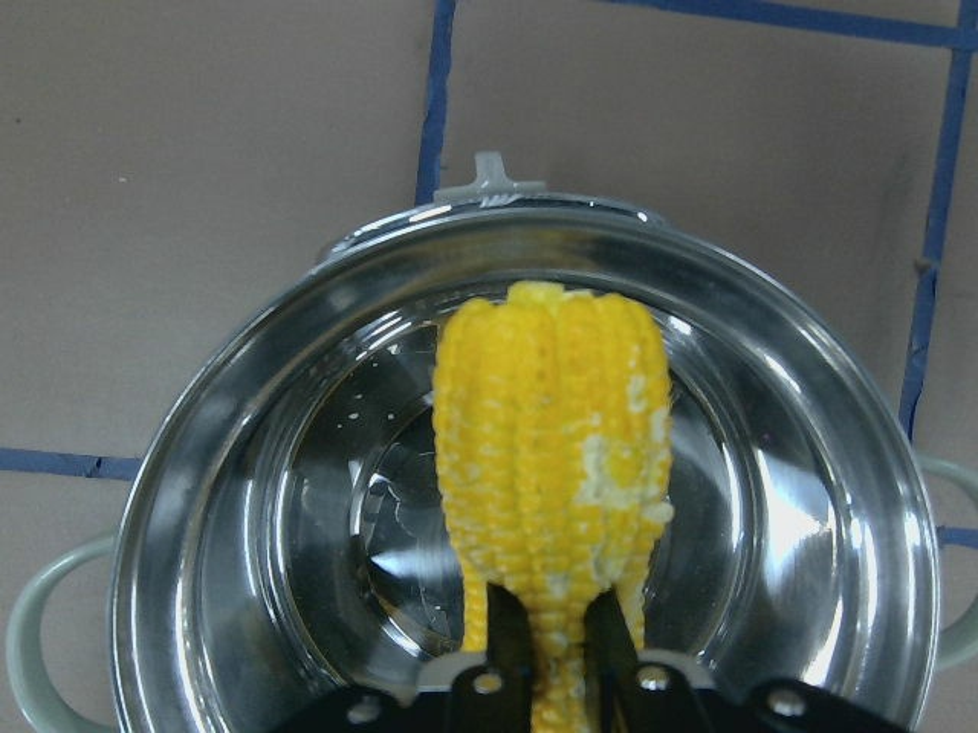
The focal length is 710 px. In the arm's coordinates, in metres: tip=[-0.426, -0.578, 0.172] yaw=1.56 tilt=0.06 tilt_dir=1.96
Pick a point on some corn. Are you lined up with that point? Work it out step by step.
Corn: pixel (552, 377)
Where the gripper would land: (547, 622)
Offset right in the image ≈ -0.001 m
Offset up in the image ≈ 0.057 m
Image right, in the arm's axes = (cos(yaw), sin(yaw)) = (cos(1.56), sin(1.56)) = (0.011, 1.000)
Image up, in the arm's axes = (-sin(yaw), cos(yaw)) = (-1.000, 0.011)
Move = offset right × image right + offset up × image up = -0.001 × (0.011, 1.000) + 0.057 × (-1.000, 0.011) = (-0.057, 0.000) m
New position = tip + move = (-0.426, -0.578) + (-0.057, 0.000) = (-0.483, -0.578) m
Distance to move = √((-0.057)² + 0.000²) = 0.057 m
Lined up (within 0.02 m)? 0.057 ≥ 0.02, so no
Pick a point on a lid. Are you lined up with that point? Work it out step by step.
Lid: pixel (286, 568)
Where the gripper would land: (547, 622)
Offset right in the image ≈ -0.086 m
Offset up in the image ≈ -0.027 m, after correcting for the viewing angle (in raw pixels, the point is above the landing spot)
Image right, in the arm's axes = (cos(yaw), sin(yaw)) = (cos(1.56), sin(1.56)) = (0.011, 1.000)
Image up, in the arm's axes = (-sin(yaw), cos(yaw)) = (-1.000, 0.011)
Move = offset right × image right + offset up × image up = -0.086 × (0.011, 1.000) + (-0.027) × (-1.000, 0.011) = (0.026, -0.086) m
New position = tip + move = (-0.426, -0.578) + (0.026, -0.086) = (-0.400, -0.664) m
Distance to move = √(0.026² + (-0.086)²) = 0.090 m
Lined up (within 0.02 m)? 0.090 ≥ 0.02, so no
